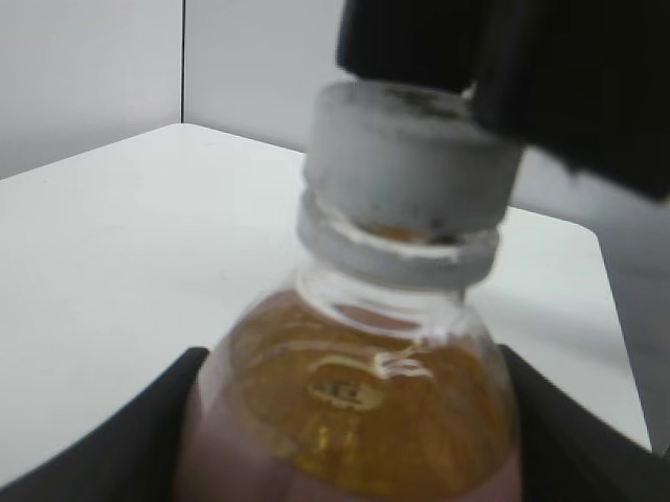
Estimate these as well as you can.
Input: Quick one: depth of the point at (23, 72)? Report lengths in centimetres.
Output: 54.7 centimetres
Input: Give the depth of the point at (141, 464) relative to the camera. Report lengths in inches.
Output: 3.1 inches
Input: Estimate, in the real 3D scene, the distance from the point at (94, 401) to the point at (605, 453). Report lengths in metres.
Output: 0.272 metres
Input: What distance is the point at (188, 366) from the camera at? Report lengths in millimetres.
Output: 106 millimetres
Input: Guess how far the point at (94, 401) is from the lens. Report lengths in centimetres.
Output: 28.1 centimetres
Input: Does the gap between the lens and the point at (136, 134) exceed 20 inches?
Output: yes
